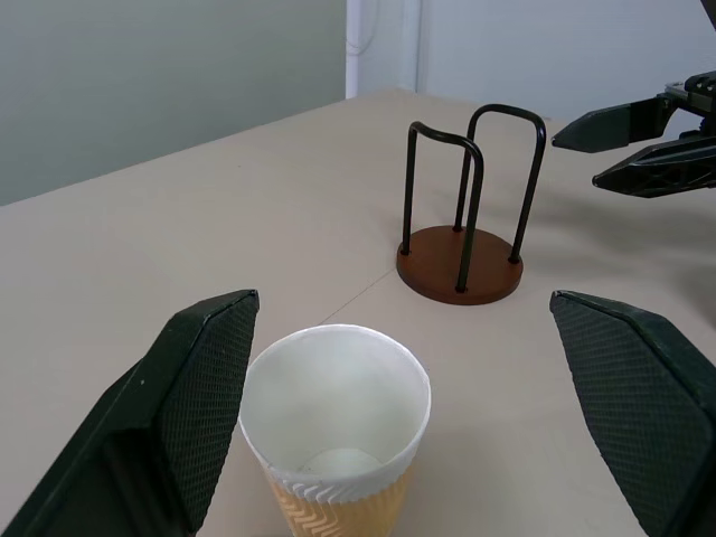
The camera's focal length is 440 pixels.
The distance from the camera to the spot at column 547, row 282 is 0.347m.
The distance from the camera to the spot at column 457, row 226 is 0.397m.
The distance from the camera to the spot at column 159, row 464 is 0.061m.
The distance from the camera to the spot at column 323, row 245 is 0.400m.
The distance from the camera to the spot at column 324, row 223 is 0.433m.
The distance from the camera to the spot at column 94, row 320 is 0.330m.
